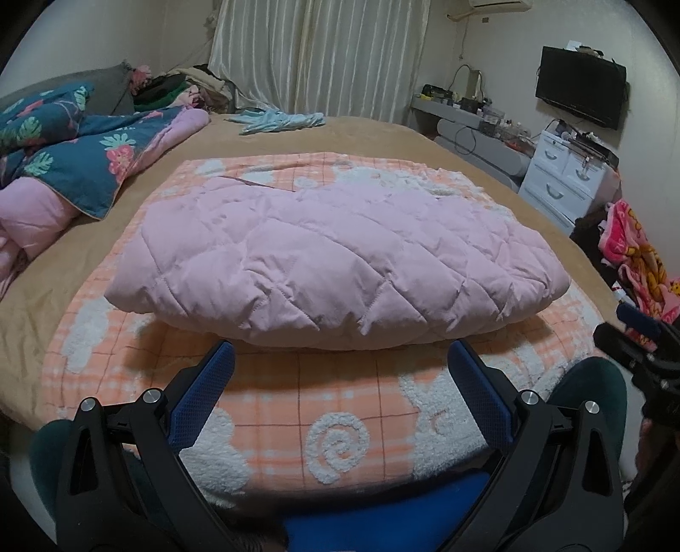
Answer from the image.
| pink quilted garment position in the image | (336, 259) |
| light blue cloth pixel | (276, 121) |
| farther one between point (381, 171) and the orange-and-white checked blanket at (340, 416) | Point (381, 171). |
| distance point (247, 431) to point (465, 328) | 24.8 centimetres. |
